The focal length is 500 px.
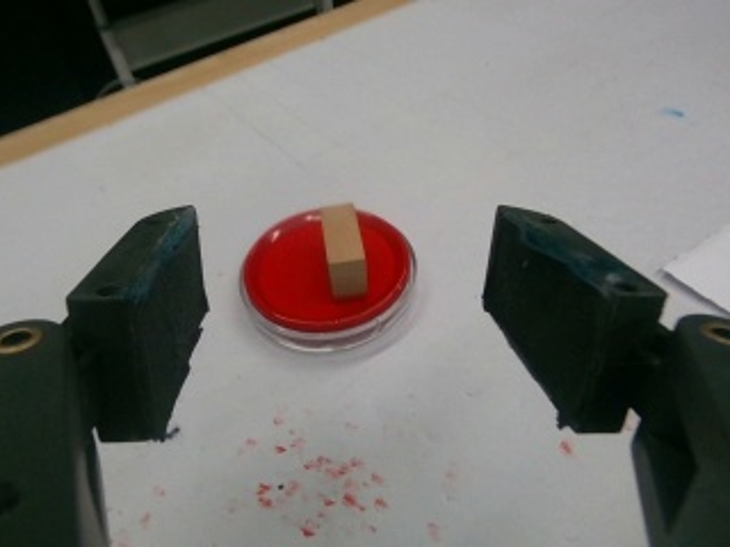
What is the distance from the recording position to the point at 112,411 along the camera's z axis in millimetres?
73

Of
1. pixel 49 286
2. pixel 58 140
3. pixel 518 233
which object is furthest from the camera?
pixel 58 140

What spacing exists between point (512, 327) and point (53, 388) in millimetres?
83

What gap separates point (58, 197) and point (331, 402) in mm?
237

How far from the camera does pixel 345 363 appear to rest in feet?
0.670

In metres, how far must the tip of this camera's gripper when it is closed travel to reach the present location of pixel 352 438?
0.098

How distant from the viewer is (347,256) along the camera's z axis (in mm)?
196

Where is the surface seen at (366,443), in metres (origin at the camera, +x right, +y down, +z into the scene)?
(0.000, 0.062, 0.180)

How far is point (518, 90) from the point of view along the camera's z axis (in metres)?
0.346

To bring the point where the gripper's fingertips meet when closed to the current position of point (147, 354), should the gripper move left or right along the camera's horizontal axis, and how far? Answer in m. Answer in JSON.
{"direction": "left", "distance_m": 0.028}

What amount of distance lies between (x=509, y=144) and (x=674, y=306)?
13.3cm

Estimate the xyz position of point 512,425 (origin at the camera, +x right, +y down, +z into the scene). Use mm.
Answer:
(52, 54, 183)

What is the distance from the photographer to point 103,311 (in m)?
0.069

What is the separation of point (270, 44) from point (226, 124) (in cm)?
16.6

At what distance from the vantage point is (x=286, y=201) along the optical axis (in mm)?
282

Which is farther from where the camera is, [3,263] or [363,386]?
[3,263]

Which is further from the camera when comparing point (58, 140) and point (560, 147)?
point (58, 140)

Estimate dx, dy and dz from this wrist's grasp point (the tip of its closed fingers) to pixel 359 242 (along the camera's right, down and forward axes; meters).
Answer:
(0.003, -0.008, 0.093)

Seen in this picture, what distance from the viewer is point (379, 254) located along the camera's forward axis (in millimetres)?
228

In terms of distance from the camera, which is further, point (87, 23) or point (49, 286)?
point (87, 23)

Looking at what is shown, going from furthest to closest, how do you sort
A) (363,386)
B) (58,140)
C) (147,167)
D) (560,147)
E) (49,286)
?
(58,140) > (147,167) > (560,147) > (49,286) > (363,386)

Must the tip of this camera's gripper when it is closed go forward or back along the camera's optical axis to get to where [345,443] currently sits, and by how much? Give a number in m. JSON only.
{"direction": "forward", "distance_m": 0.073}

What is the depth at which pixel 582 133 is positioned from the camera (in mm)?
305

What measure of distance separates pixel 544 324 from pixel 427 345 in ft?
0.381

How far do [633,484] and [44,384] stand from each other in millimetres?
173

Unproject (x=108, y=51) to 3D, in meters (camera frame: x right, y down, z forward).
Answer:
(-0.778, -0.675, 1.428)

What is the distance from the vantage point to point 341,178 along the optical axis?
0.293m
